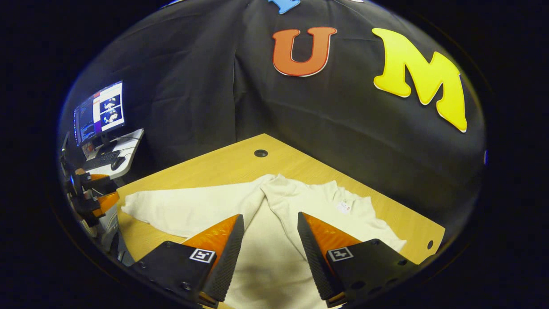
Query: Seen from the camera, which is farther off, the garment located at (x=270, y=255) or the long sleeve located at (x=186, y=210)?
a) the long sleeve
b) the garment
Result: a)
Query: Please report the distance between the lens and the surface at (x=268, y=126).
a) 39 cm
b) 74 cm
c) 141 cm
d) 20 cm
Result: b)
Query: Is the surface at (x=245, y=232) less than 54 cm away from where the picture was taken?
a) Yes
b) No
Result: a)
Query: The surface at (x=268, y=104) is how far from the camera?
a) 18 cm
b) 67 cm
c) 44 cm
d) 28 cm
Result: b)
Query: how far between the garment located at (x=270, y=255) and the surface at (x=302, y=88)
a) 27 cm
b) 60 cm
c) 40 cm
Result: b)
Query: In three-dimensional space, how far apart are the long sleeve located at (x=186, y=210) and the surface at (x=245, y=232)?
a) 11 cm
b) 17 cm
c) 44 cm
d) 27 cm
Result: b)
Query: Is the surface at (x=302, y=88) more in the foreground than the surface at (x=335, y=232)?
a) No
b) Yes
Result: a)
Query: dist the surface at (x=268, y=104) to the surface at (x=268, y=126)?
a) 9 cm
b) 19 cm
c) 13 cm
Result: c)
